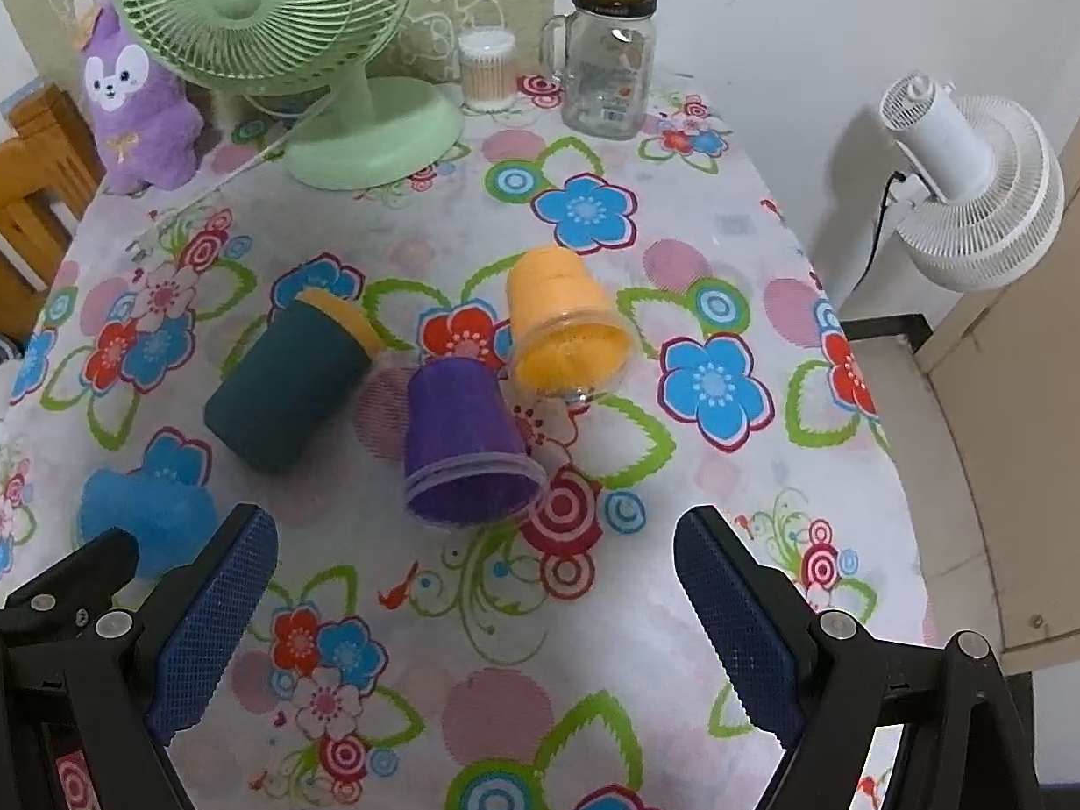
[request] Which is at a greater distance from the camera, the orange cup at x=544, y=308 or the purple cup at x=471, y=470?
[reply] Ranking the orange cup at x=544, y=308 and the purple cup at x=471, y=470 by depth, the farther comes out as the orange cup.
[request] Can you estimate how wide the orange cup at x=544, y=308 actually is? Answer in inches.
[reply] The real-world width of the orange cup at x=544, y=308 is close to 2.4 inches.
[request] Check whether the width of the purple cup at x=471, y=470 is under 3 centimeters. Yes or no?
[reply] no
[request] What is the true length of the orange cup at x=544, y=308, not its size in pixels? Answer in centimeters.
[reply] Judging from the image, the orange cup at x=544, y=308 is about 9.4 centimeters long.
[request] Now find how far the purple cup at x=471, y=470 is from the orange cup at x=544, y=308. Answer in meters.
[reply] The orange cup at x=544, y=308 and the purple cup at x=471, y=470 are 0.102 meters apart.
